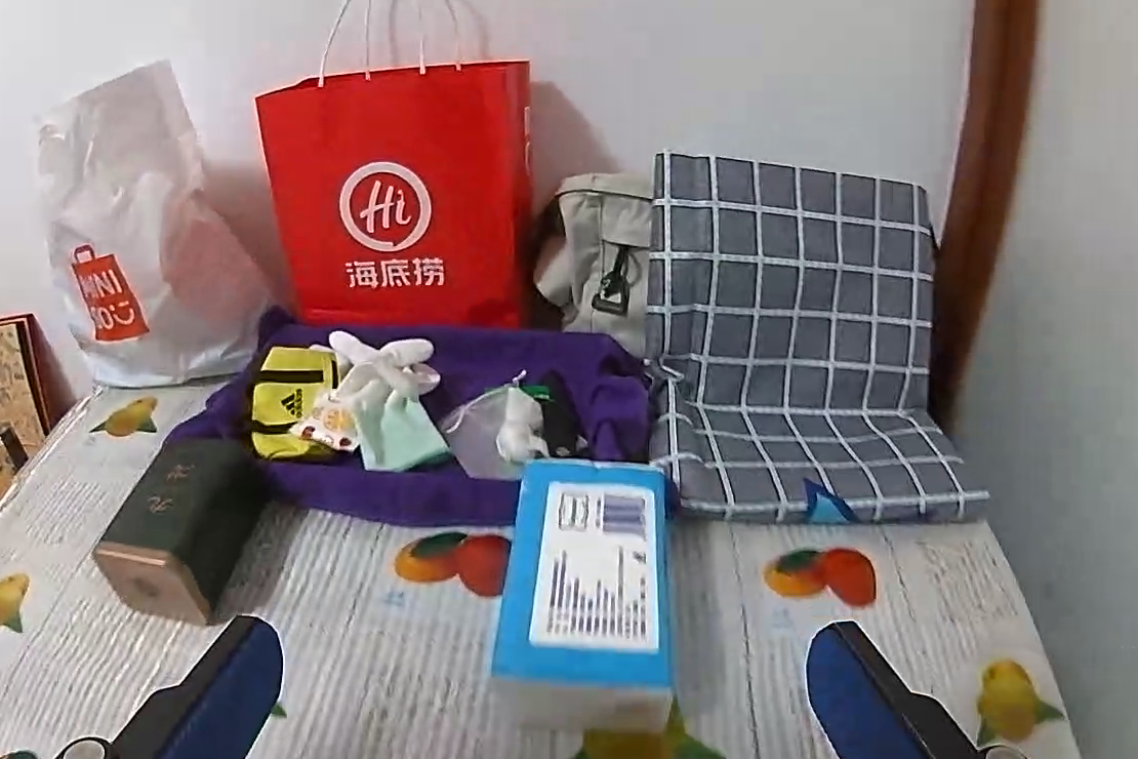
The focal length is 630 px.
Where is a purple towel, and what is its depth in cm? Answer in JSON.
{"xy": [604, 377], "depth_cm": 50.3}
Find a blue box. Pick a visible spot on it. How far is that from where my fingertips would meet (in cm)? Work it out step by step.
Where the fingertips would meet: pixel (551, 618), depth ~ 12.9 cm
Blue box: pixel (581, 645), depth ~ 29.8 cm
Forward = object depth - fingertip depth = 29.8 - 12.9 = 16.9 cm
Right of the fingertips ~ 1.6 cm
Down from the fingertips ~ 6.2 cm
Total distance = sqrt(forward**2 + right**2 + down**2) = sqrt(16.9**2 + 1.6**2 + 6.2**2) = 18.1 cm
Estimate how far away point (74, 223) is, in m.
0.43
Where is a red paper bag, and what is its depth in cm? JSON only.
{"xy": [399, 173], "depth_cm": 50.0}
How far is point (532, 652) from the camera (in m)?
0.30
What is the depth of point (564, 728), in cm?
31.9
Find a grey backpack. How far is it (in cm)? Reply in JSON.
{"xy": [593, 271], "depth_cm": 56.6}
